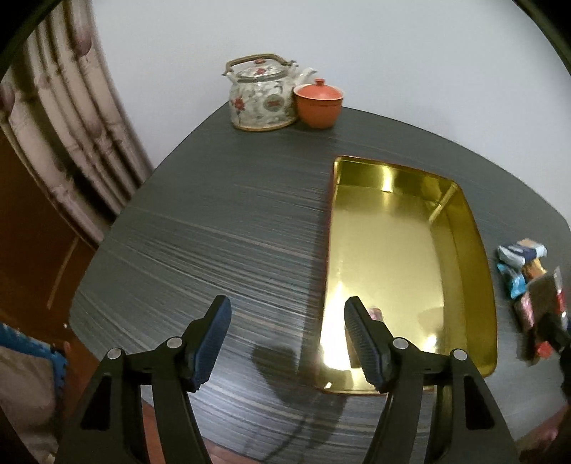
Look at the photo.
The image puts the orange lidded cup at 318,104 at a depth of 0.301 m.
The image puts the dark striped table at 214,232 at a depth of 0.245 m.
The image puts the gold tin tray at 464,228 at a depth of 0.203 m.
